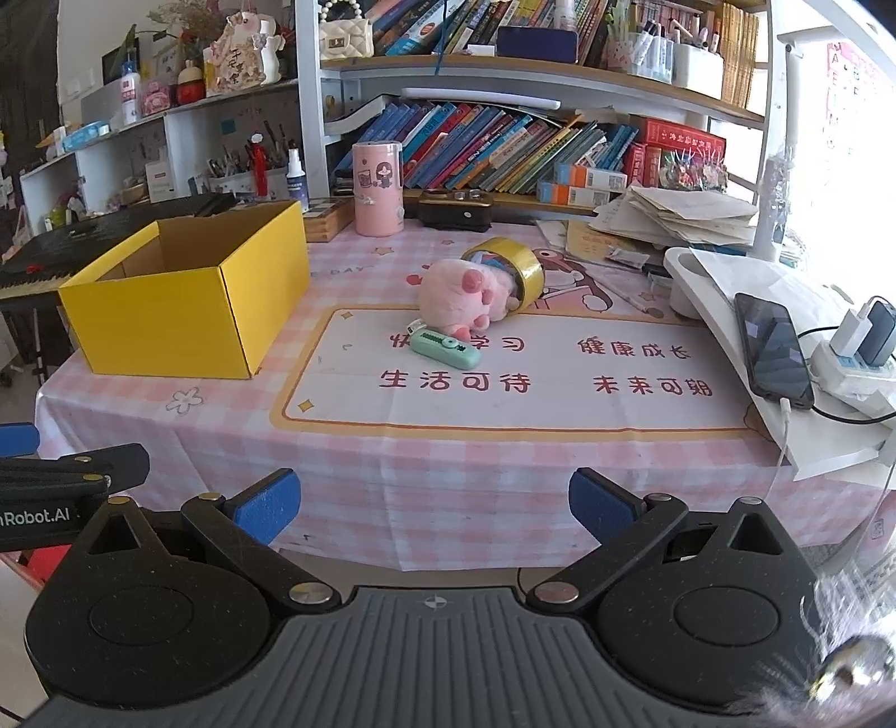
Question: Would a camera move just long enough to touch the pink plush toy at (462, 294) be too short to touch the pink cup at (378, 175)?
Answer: yes

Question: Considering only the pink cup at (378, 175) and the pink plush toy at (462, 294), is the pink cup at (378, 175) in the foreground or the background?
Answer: the background

